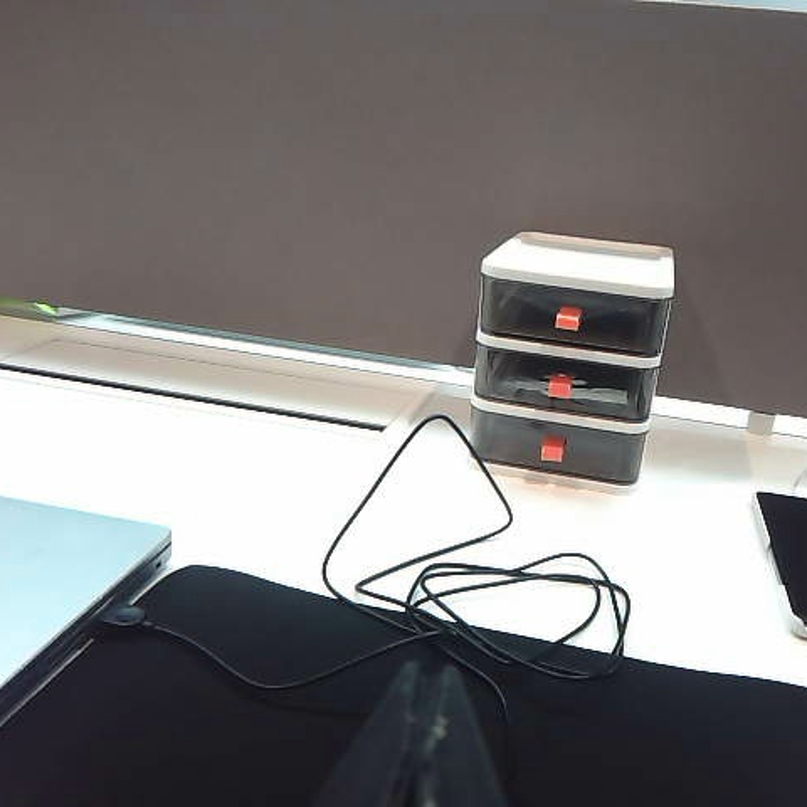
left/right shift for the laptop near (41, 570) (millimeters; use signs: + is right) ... -231
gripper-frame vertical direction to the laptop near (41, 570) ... down
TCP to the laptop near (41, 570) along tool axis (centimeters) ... 22.0
